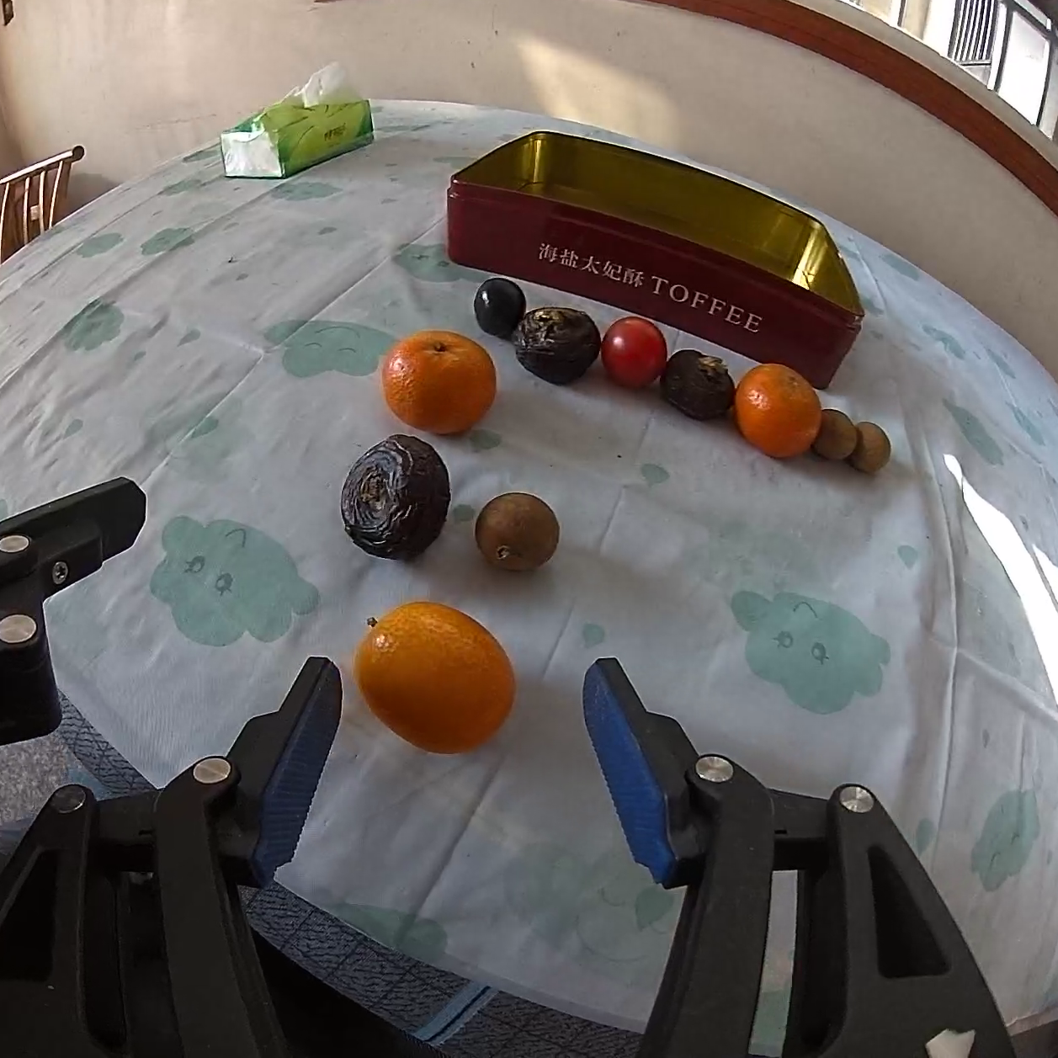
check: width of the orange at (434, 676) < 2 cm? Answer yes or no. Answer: no
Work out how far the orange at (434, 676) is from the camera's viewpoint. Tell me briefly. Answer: Depth: 11.6 cm.
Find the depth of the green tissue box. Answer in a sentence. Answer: I'd say 34.8 cm.
